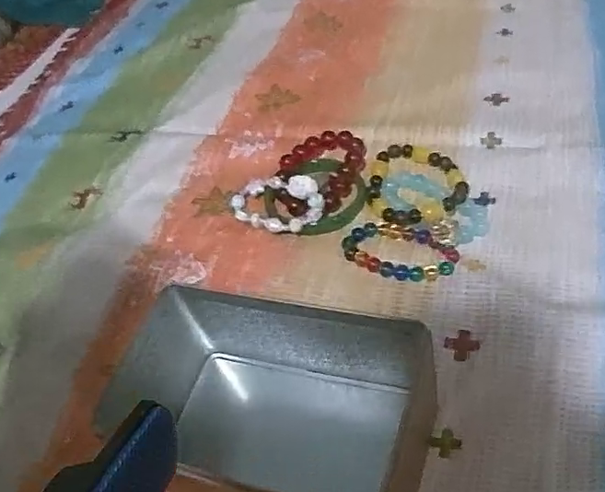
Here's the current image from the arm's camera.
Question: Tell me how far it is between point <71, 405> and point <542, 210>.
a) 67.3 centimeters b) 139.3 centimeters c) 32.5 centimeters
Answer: c) 32.5 centimeters

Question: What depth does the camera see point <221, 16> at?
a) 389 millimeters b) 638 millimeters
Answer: b) 638 millimeters

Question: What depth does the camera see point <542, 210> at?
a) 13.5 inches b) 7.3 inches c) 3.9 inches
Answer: a) 13.5 inches

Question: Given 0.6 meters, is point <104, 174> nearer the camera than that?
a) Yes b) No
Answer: a) Yes

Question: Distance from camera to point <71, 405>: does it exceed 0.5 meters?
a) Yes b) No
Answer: b) No

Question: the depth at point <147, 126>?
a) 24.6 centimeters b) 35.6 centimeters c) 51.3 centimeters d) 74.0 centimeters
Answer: c) 51.3 centimeters

